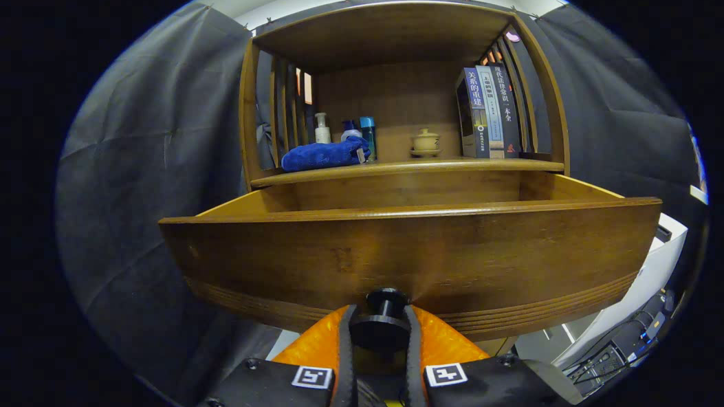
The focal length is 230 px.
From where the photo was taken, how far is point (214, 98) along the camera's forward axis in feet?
2.80

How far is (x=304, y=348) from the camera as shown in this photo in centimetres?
8.4

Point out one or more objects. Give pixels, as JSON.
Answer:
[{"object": "counter", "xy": [408, 166]}]

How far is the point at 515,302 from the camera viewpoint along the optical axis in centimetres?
12.3

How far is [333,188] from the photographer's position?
1.525 feet

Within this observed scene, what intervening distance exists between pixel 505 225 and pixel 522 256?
0.03 metres

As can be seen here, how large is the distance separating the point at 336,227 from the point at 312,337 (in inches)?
2.90

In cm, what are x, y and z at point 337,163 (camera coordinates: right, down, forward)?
(-5.3, -10.1, 48.3)

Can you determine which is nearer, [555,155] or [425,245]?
[425,245]

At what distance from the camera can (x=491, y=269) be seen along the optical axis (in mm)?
120

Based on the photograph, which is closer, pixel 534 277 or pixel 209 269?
pixel 534 277

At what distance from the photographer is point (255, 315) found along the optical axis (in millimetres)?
188

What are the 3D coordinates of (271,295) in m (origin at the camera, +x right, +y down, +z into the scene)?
(-0.081, 0.090, 0.169)

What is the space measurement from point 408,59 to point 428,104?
8.81 inches

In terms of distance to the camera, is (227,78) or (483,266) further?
(227,78)

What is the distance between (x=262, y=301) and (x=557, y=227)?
245 mm

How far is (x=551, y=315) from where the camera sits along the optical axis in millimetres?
118

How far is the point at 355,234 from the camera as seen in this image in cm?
13.1
